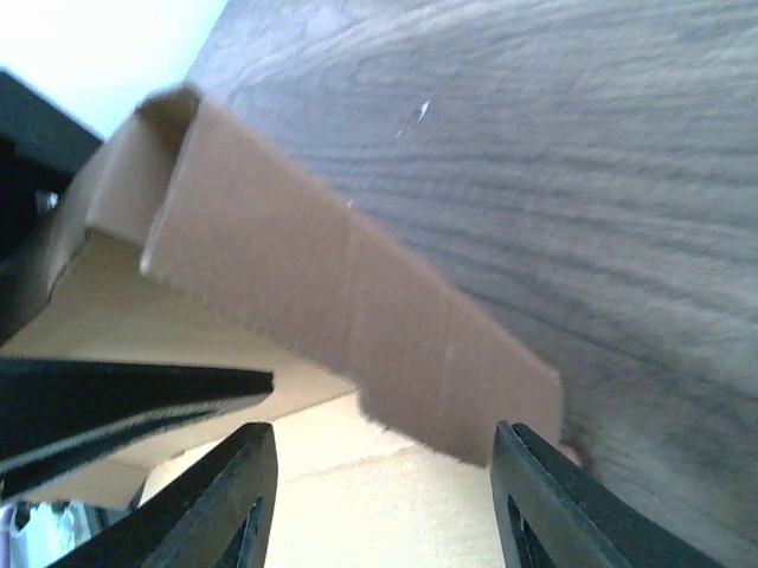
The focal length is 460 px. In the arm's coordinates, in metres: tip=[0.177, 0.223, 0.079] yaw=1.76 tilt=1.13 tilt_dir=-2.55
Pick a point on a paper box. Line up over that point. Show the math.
Paper box: pixel (333, 285)
Where the gripper would land: (529, 487)
Offset right in the image ~ 0.011 m, after correcting for the viewing angle (in raw pixels, the point is left of the landing spot)
Offset up in the image ~ 0.023 m
Image right, in the arm's axes = (cos(yaw), sin(yaw)) = (cos(1.76), sin(1.76)) = (-0.188, 0.982)
Image up, in the arm's axes = (-sin(yaw), cos(yaw)) = (-0.982, -0.188)
Move = offset right * image right + offset up * image up = 0.011 * (-0.188, 0.982) + 0.023 * (-0.982, -0.188) = (-0.025, 0.006) m
Target = tip + move = (0.177, 0.223) + (-0.025, 0.006) = (0.152, 0.229) m
Length of the move = sqrt((-0.025)**2 + 0.006**2) = 0.026 m
Lined up before moving (within 0.02 m)? 0.026 >= 0.02, so no
